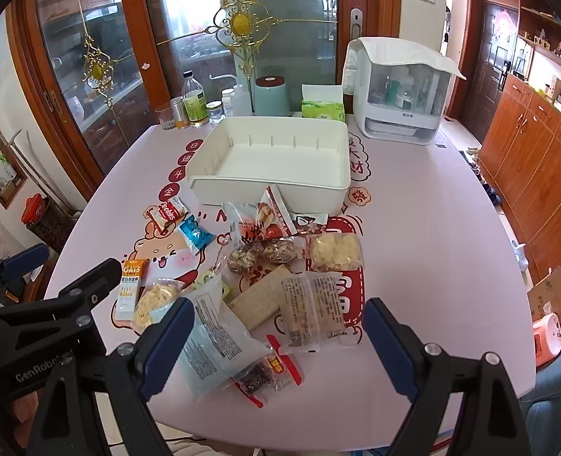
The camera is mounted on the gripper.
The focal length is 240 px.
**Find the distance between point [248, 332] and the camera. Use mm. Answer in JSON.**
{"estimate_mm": 293}

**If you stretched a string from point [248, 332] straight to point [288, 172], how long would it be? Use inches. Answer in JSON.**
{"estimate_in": 14.0}

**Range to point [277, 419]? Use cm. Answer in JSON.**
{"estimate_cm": 23.8}

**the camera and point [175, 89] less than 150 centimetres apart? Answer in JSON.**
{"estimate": true}

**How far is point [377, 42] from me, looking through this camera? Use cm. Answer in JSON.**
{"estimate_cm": 40.0}

